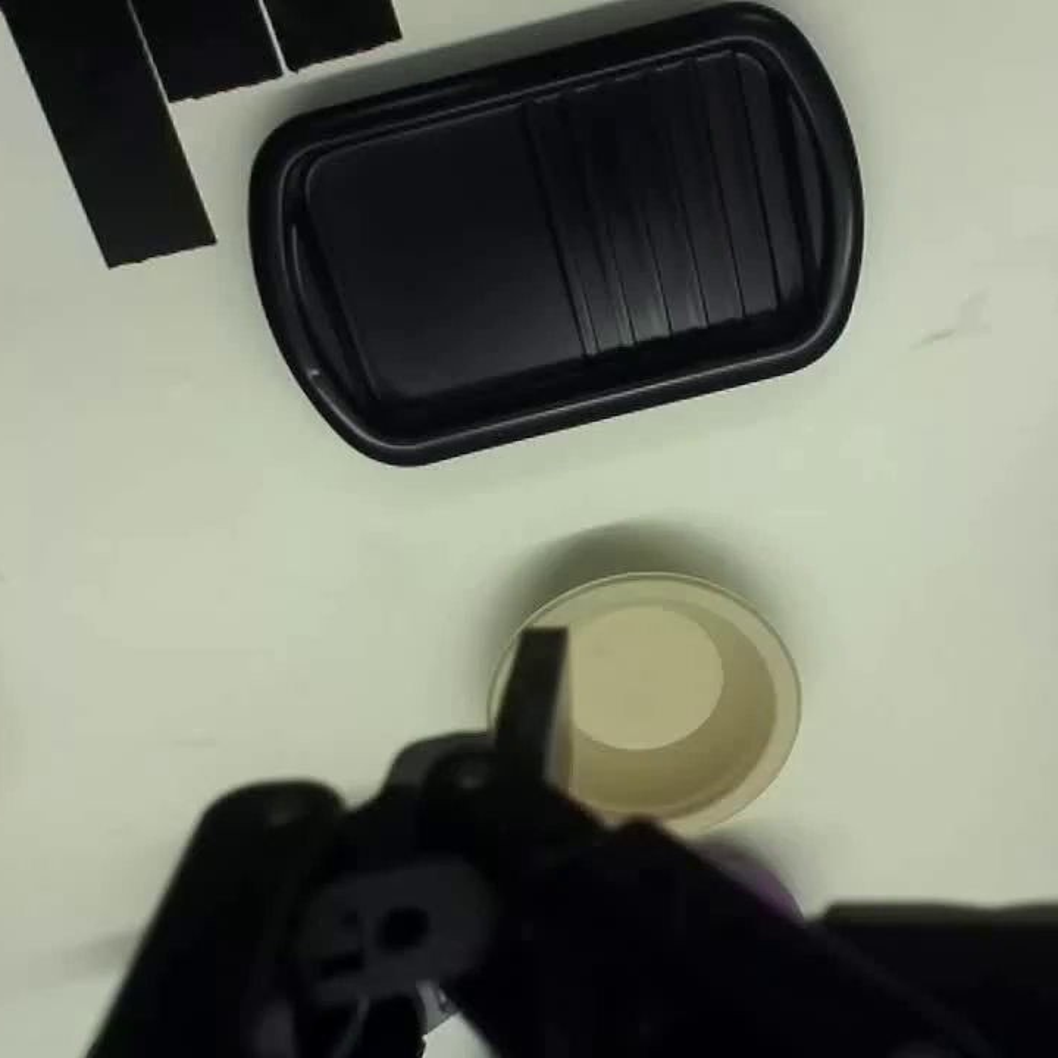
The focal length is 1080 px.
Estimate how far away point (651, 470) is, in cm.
53.2
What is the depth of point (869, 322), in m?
0.510
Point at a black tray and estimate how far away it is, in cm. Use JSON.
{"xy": [557, 225], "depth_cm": 47.8}
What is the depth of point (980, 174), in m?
0.486
